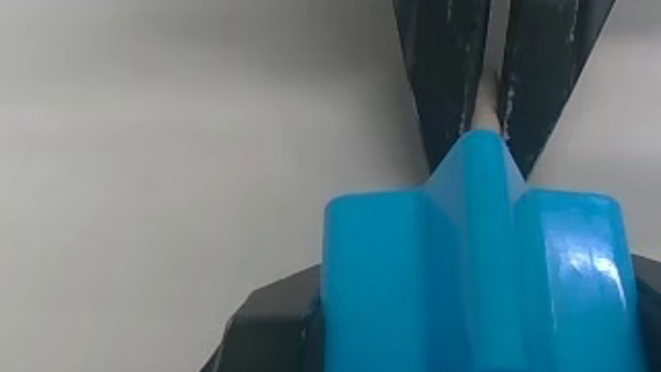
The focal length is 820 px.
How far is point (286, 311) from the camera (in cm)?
7.5
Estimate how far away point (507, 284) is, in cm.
7.2
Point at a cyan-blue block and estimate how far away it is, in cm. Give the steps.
Position in the image: (482, 321)
Edge pixels: (325, 324), (637, 324)
Apparent size = 637 − 325 = 312 px
True size ≈ 2.9 cm
Distance = focal length × true size ÷ apparent size = 820 × 2.9 ÷ 312 = 7.6 cm
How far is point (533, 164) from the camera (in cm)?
10.4
